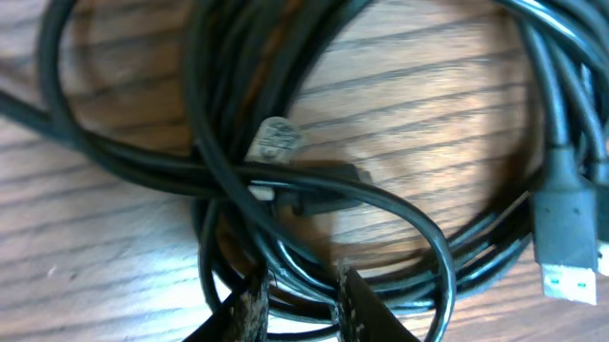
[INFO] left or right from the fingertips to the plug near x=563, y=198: right
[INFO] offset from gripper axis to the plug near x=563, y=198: right by 0.078 m, up by 0.025 m
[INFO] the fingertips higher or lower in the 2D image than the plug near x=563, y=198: lower
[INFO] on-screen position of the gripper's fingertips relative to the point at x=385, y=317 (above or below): above
